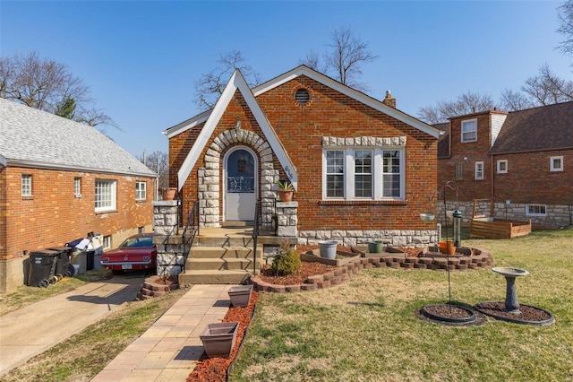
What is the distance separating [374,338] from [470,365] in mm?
1268

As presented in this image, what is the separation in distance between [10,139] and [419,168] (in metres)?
14.2

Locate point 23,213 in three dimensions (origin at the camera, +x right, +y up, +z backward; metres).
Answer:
(-8.61, -0.75, -11.59)

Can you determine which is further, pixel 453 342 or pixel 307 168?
pixel 307 168

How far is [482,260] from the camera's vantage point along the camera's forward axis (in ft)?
32.5

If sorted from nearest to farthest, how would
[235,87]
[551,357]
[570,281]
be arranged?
[551,357] → [570,281] → [235,87]

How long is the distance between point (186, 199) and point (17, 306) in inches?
207

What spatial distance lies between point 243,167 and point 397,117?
17.3 feet

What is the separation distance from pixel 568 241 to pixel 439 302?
12.1m

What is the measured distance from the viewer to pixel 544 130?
2144cm

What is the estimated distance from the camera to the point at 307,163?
11.5 meters

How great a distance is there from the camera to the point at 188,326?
5832 mm

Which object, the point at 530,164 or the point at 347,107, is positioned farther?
the point at 530,164

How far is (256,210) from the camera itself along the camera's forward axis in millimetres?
9430

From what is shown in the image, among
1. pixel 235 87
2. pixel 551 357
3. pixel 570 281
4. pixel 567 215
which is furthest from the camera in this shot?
pixel 567 215

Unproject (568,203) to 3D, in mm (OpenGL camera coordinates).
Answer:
(15370, -660, -19297)

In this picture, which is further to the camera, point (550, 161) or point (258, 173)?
point (550, 161)

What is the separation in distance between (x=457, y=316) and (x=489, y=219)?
720 inches

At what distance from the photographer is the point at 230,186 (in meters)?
11.3

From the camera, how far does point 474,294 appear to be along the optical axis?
7324 mm

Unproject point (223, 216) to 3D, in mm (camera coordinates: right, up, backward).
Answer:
(-2028, -820, -11359)

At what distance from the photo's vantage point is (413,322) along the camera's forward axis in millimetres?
5777

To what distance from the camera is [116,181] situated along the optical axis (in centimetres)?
1859
